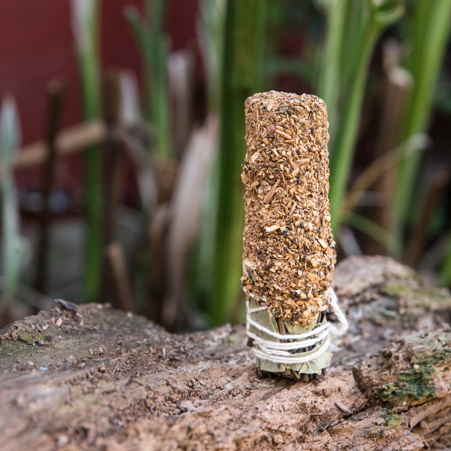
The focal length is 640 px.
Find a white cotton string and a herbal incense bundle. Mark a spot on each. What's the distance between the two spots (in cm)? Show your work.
White cotton string: pixel (282, 348), depth ~ 23.3 cm
Herbal incense bundle: pixel (288, 233), depth ~ 22.9 cm
Offset in the image plane ~ 4.2 cm
Depth offset = 23.3 - 22.9 = 0.4 cm
Distance = sqrt(offset in the image plane**2 + depth offset**2) = sqrt(4.2**2 + 0.4**2) = 4.2 cm
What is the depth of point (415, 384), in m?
0.243
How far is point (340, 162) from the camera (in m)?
0.340
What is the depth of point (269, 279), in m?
0.232
